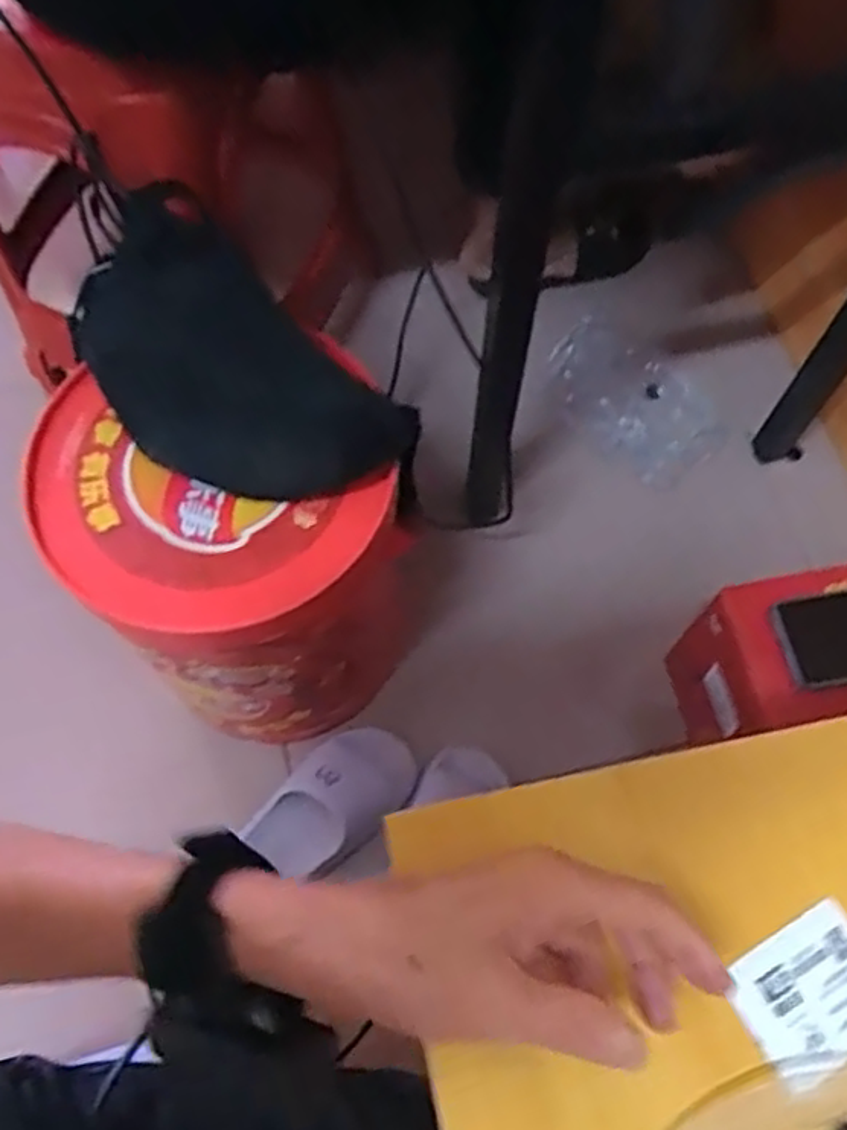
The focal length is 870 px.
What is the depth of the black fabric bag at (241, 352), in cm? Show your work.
Edge pixels: (124, 199), (406, 465)
Physical size ~ 27.0 cm
Size in pixels = sqrt((406 - 124)**2 + (465 - 199)**2) = 388 px
Distance from the camera = focal length * physical size / size in pixels = 870 * 27.0 / 388 = 60.5 cm
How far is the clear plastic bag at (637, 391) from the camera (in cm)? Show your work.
Edge pixels: (562, 340), (698, 462)
Physical size ~ 22.0 cm
Size in pixels = sqrt((698 - 562)**2 + (462 - 340)**2) = 183 px
Distance from the camera = focal length * physical size / size in pixels = 870 * 22.0 / 183 = 104.6 cm
